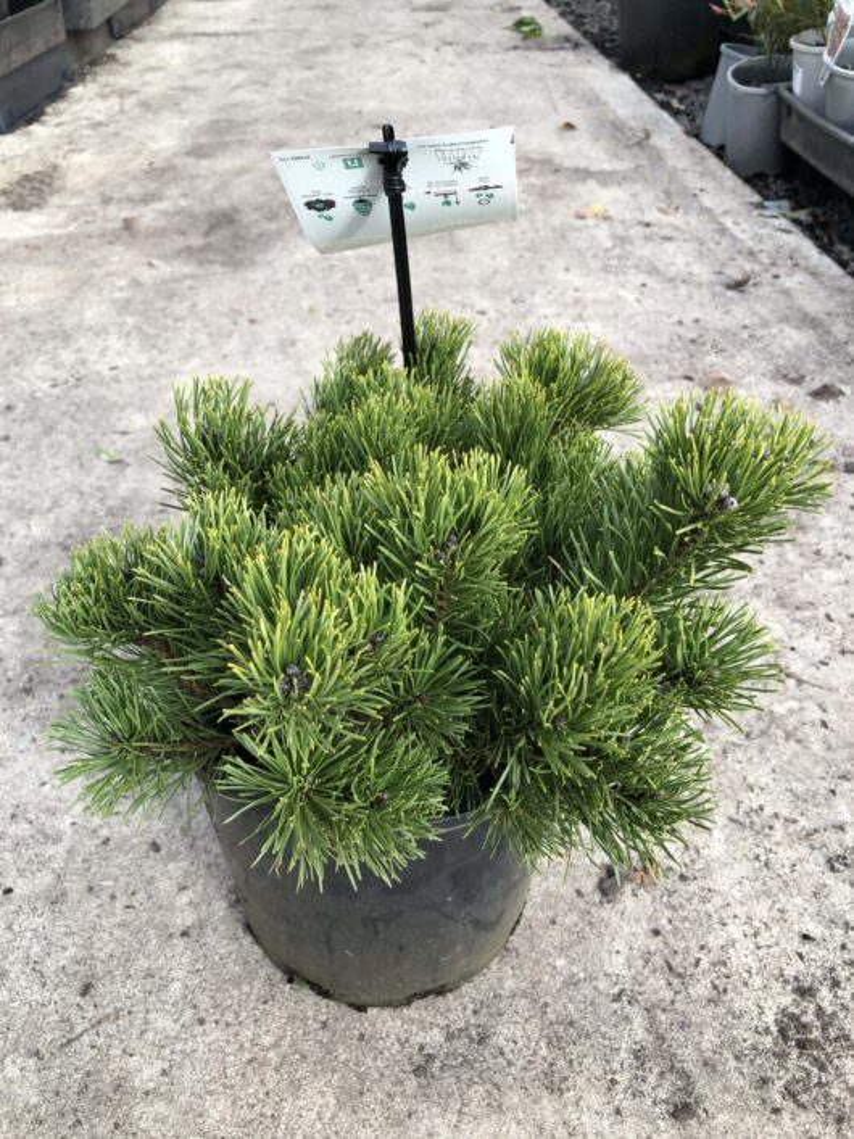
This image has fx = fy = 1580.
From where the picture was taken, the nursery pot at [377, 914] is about 949 millimetres away.
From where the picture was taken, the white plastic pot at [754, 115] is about 2224 millimetres away.
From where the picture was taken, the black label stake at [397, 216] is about 971 millimetres away.
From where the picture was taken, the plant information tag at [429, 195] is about 992 millimetres away.
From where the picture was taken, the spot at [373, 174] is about 974 millimetres away.
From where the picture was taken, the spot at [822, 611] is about 1357 millimetres away.
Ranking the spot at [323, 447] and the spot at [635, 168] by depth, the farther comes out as the spot at [635, 168].
